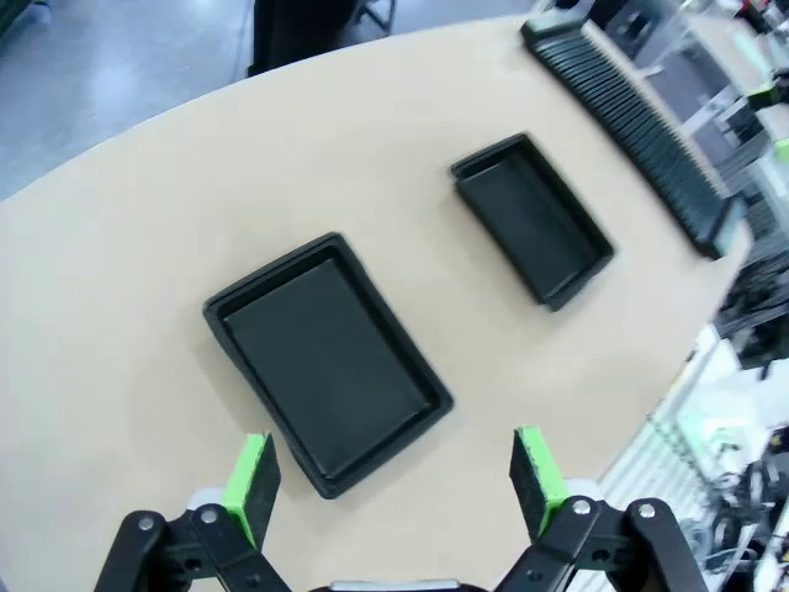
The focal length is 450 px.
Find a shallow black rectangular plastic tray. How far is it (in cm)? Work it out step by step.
Pixel: (349, 389)
Edge pixels: (264, 266), (392, 455)
Span in the image = √((392 - 264)² + (455 - 266)²) = 228 px
True span ≈ 18.9 cm
Depth = focal length · true span / span in the image = 450 · 18.9 / 228 = 37.3 cm
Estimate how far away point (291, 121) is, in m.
0.449
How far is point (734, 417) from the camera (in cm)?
60.7
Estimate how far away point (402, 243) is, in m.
0.442
